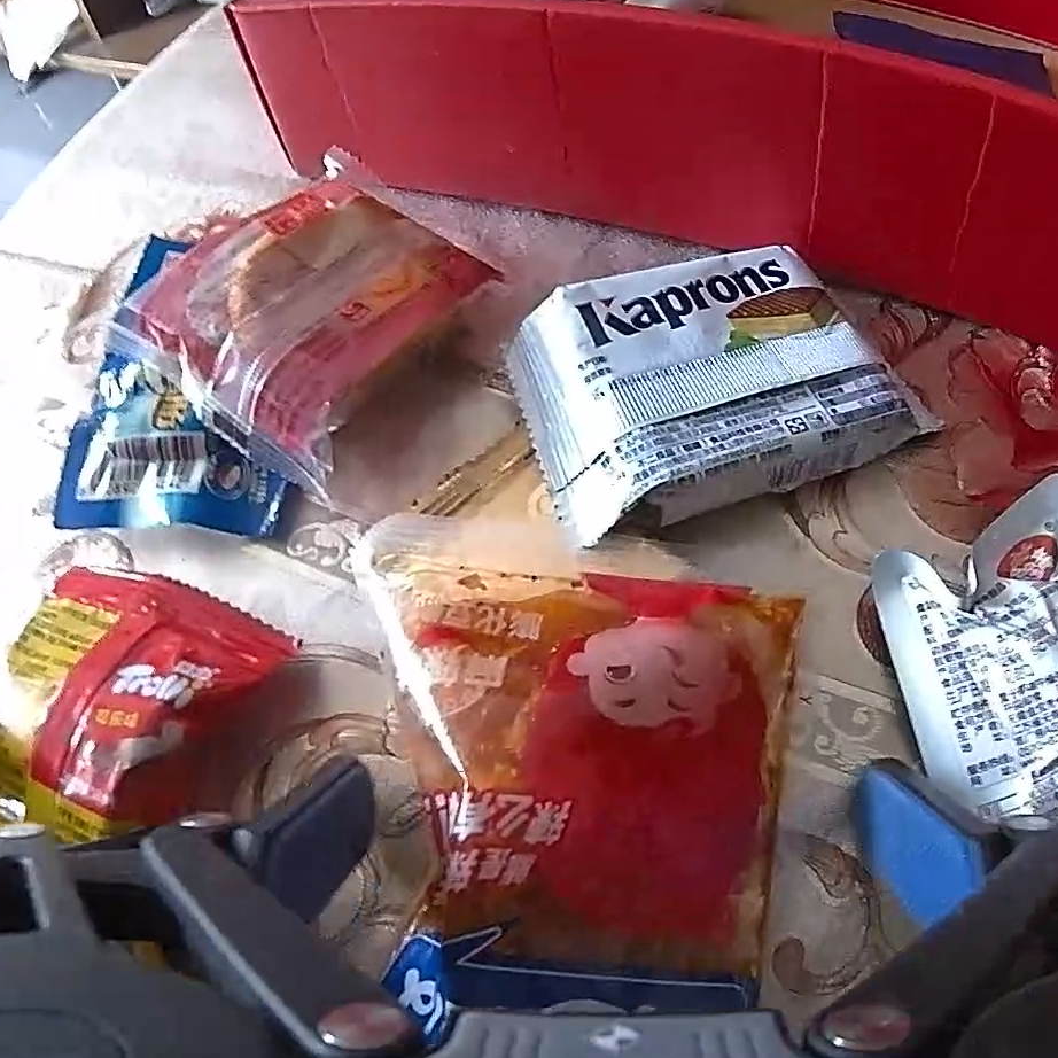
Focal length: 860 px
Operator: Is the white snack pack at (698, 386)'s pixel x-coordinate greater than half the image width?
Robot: Yes.
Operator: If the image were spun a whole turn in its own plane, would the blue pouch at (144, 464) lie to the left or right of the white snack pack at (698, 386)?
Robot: Left.
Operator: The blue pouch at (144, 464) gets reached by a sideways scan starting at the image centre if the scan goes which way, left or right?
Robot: Left.
